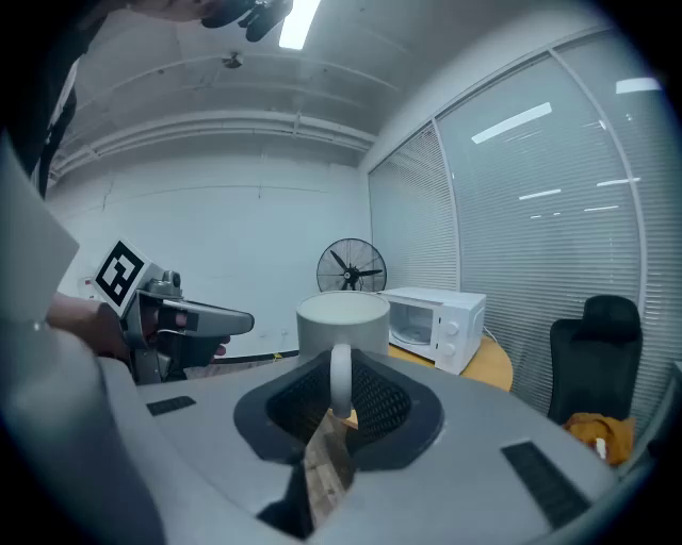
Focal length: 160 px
Relative to the camera, pixel 335,331 sits at a depth of 0.1m.
From the viewpoint of this photo, pixel 392,264 is 1.7m away.
The picture puts pixel 232,184 at a depth of 1.6m.
